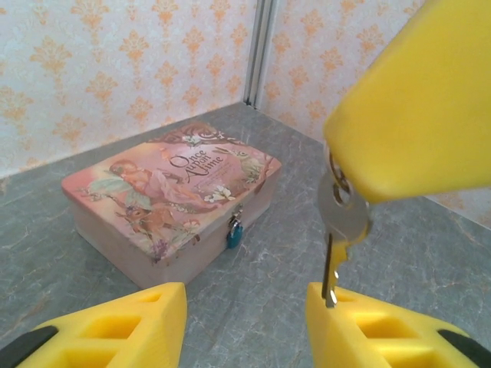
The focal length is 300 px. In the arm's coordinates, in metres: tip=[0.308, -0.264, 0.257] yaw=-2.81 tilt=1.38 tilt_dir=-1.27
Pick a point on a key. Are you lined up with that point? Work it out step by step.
Key: at (337, 222)
Going straight down, the gripper lands: below the picture
Gap right in the picture ~ 0.013 m
Gap up in the picture ~ -0.009 m, after correcting for the viewing angle (in raw pixels, the point is above the landing spot)
Picture right, in the arm's axes = (cos(yaw), sin(yaw)) = (cos(-2.81), sin(-2.81)) = (-0.946, -0.326)
Picture up, in the arm's axes = (-sin(yaw), cos(yaw)) = (0.326, -0.946)
Move = gap right * picture right + gap up * picture up = 0.013 * (-0.946, -0.326) + (-0.009) * (0.326, -0.946) = (-0.015, 0.004) m
New position = tip + move = (0.308, -0.264) + (-0.015, 0.004) = (0.293, -0.260) m
Length of the move = sqrt((-0.015)**2 + 0.004**2) = 0.016 m
Lined up (within 0.02 m)? 0.016 < 0.02, so yes
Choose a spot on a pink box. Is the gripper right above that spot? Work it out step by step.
Pink box: at (165, 195)
Going straight down, the gripper lands: below the picture
Gap right in the picture ~ -0.074 m
Gap up in the picture ~ 0.224 m
Picture right, in the arm's axes = (cos(yaw), sin(yaw)) = (cos(-2.81), sin(-2.81)) = (-0.946, -0.326)
Picture up, in the arm's axes = (-sin(yaw), cos(yaw)) = (0.326, -0.946)
Move = gap right * picture right + gap up * picture up = -0.074 * (-0.946, -0.326) + 0.224 * (0.326, -0.946) = (0.143, -0.188) m
New position = tip + move = (0.308, -0.264) + (0.143, -0.188) = (0.451, -0.452) m
Length of the move = sqrt(0.143**2 + (-0.188)**2) = 0.236 m
Lined up (within 0.02 m)? 0.236 >= 0.02, so no
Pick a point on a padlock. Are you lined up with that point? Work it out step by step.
Padlock: at (234, 232)
Going straight down, the gripper lands: below the picture
Gap right in the picture ~ 0.015 m
Gap up in the picture ~ 0.222 m
Picture right, in the arm's axes = (cos(yaw), sin(yaw)) = (cos(-2.81), sin(-2.81)) = (-0.946, -0.326)
Picture up, in the arm's axes = (-sin(yaw), cos(yaw)) = (0.326, -0.946)
Move = gap right * picture right + gap up * picture up = 0.015 * (-0.946, -0.326) + 0.222 * (0.326, -0.946) = (0.058, -0.215) m
New position = tip + move = (0.308, -0.264) + (0.058, -0.215) = (0.366, -0.479) m
Length of the move = sqrt(0.058**2 + (-0.215)**2) = 0.223 m
Lined up (within 0.02 m)? 0.223 >= 0.02, so no
